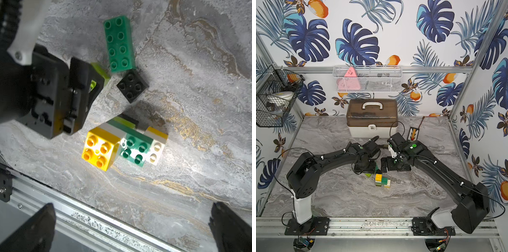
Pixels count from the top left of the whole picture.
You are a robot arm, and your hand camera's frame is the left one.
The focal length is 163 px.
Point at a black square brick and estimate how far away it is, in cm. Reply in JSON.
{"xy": [132, 86], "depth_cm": 22.6}
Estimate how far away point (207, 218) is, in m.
0.252
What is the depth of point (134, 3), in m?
0.223
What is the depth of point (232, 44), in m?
0.201
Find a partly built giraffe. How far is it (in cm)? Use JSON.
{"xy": [124, 145], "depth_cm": 20.2}
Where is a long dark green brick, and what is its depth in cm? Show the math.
Position in the image: (119, 45)
Edge pixels: (106, 46), (132, 42)
Apparent size = √((132 − 106)² + (46 − 42)²) = 26 px
Real size ≈ 3.6 cm
Distance = focal length × real size ÷ apparent size = 163 × 3.6 ÷ 26 = 22.6 cm
